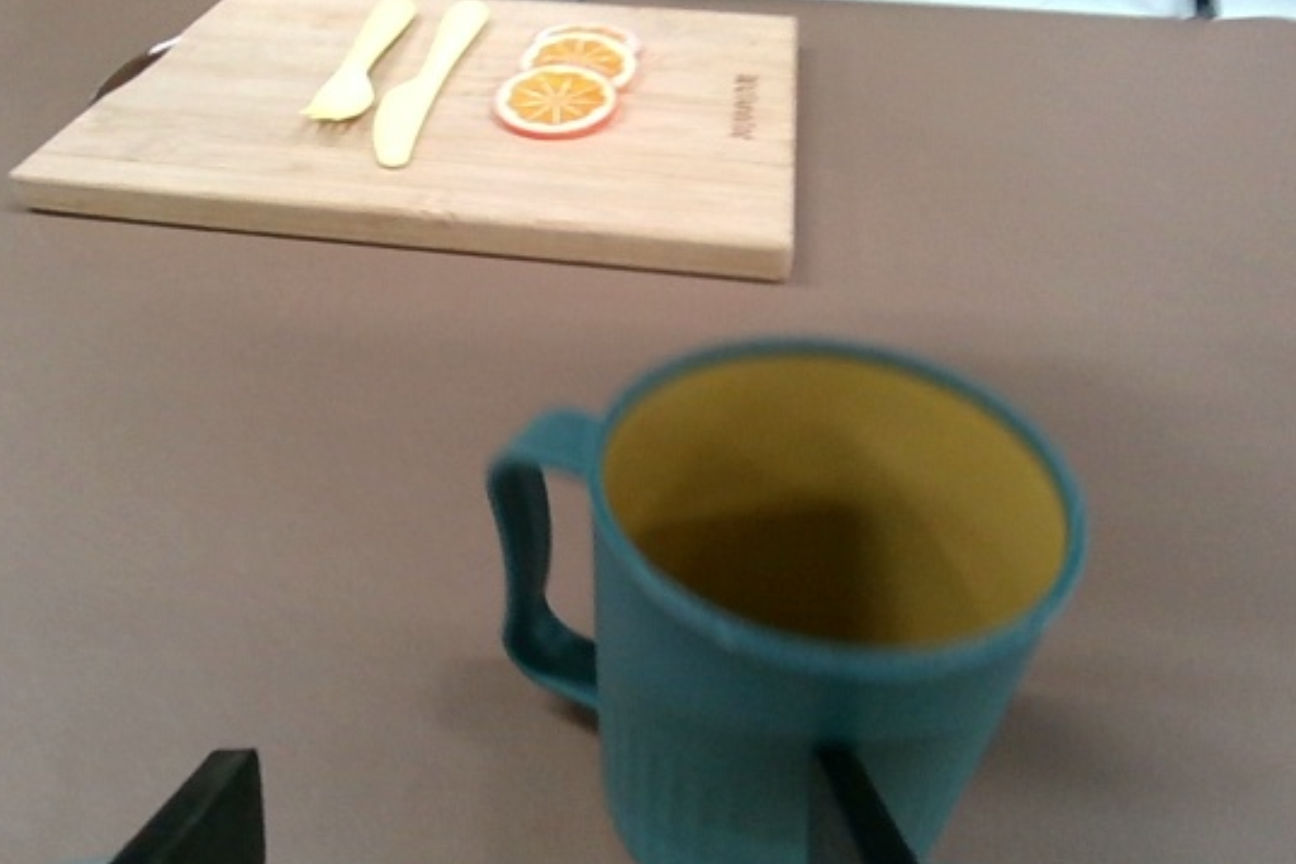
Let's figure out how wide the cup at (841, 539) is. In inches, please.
3.8 in
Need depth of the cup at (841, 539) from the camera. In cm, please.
19.5 cm
